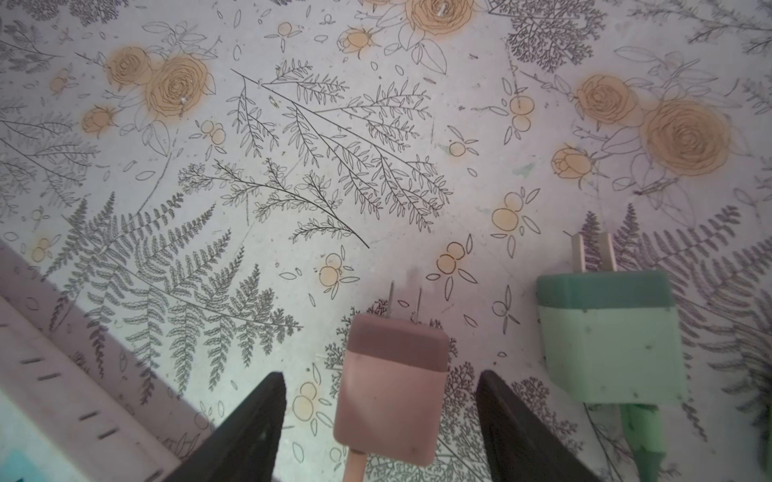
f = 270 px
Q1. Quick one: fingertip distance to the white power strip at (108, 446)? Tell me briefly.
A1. Measured from the fingertips, the white power strip at (108, 446) is 12.3 cm away.

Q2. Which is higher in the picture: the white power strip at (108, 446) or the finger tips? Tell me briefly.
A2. In the picture, the finger tips appear higher than the white power strip at (108, 446).

